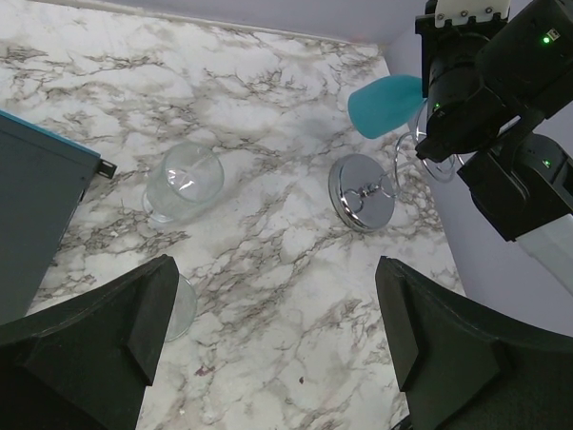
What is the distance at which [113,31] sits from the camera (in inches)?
20.06

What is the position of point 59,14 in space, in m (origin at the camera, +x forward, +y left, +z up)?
(0.476, 0.288, 0.254)

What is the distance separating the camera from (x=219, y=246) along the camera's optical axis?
0.512 metres

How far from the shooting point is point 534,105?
0.265 metres

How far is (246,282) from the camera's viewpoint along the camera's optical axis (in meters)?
0.521

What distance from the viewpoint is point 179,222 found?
490mm

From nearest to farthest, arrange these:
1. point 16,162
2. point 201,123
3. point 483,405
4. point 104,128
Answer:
point 483,405 → point 16,162 → point 104,128 → point 201,123

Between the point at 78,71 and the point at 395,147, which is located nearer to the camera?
the point at 78,71

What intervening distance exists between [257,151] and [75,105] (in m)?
0.251

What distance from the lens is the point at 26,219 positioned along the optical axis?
362 mm

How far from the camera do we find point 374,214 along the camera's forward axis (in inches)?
26.37

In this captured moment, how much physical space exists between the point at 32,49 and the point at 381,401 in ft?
2.270

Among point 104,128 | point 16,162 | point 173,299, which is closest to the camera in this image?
point 173,299

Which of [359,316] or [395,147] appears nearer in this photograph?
[359,316]

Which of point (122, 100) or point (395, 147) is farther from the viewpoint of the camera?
point (395, 147)

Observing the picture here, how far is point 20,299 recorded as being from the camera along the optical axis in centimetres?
34.3

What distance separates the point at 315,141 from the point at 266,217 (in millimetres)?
184

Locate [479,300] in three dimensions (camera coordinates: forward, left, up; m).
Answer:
(0.788, -0.415, -0.183)

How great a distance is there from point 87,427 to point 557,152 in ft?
1.178

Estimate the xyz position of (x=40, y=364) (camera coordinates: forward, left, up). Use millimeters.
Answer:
(69, 45, -28)

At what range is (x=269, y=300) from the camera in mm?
532
